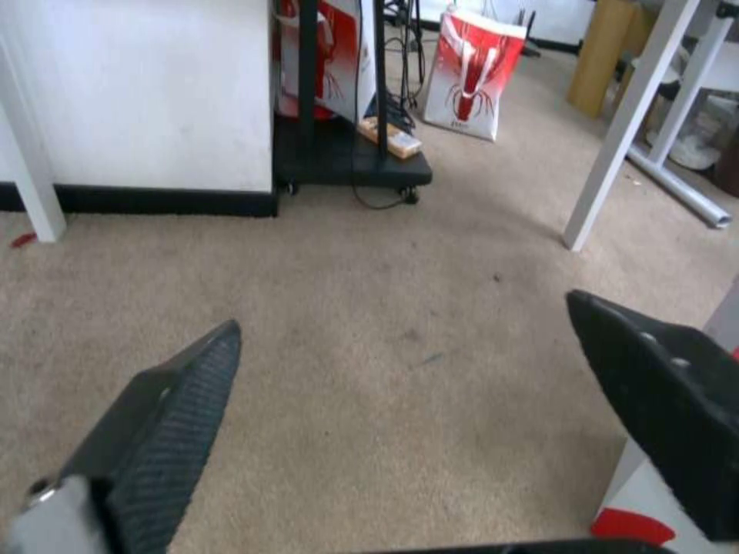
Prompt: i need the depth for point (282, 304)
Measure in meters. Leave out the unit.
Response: 0.713

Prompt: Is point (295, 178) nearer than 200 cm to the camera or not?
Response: yes

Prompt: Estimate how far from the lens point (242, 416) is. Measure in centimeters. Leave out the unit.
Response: 55.2

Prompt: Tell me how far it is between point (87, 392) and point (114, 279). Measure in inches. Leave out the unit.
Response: 8.1

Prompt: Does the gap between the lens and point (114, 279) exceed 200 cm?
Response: no

